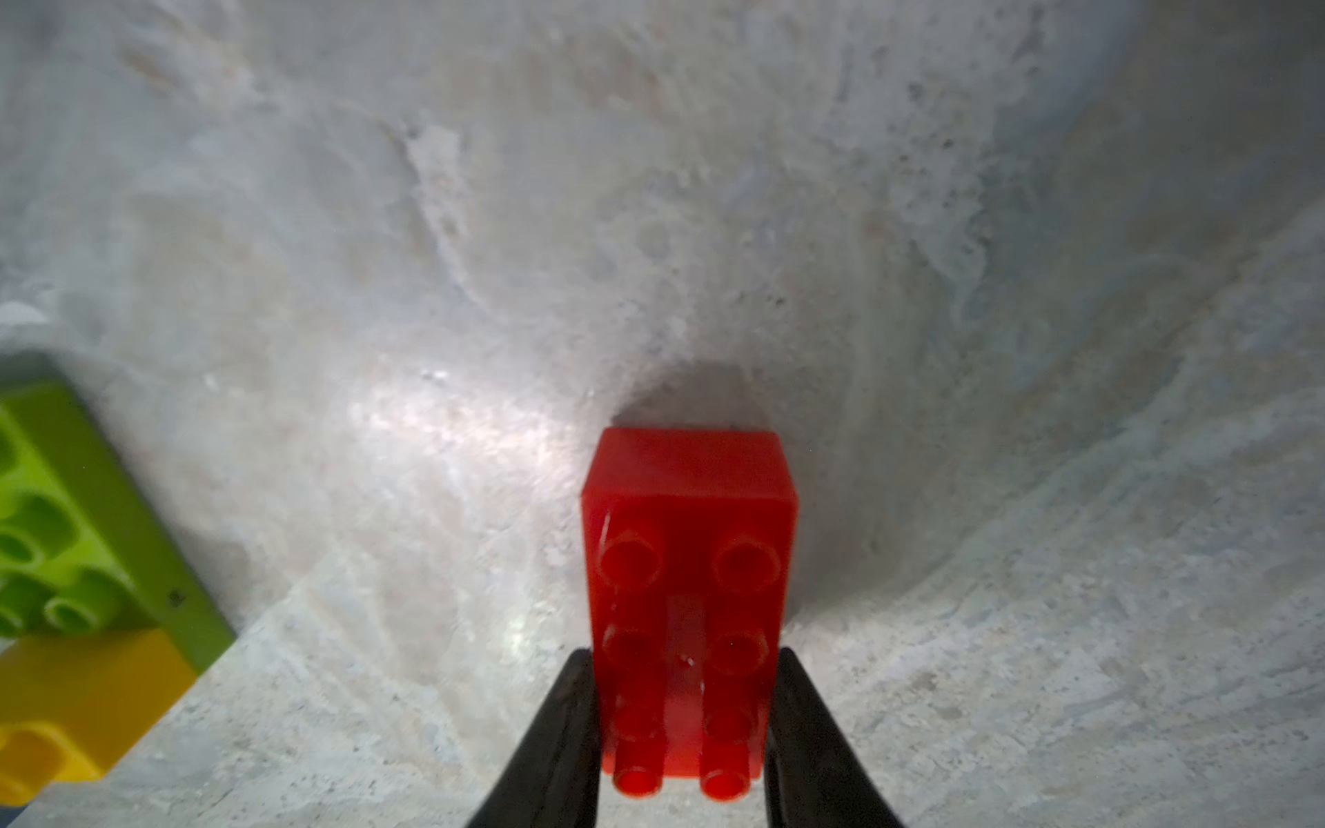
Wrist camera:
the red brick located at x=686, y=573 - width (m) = 0.031
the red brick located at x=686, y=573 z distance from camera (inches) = 2.9
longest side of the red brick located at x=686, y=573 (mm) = 64
